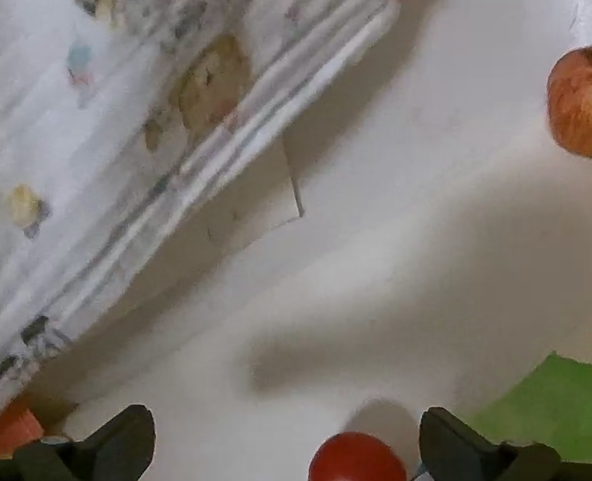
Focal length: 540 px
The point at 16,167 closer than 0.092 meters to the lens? nope
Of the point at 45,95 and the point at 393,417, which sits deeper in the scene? the point at 393,417
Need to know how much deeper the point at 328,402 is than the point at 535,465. 0.124 meters
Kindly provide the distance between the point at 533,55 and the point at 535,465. 0.268 meters
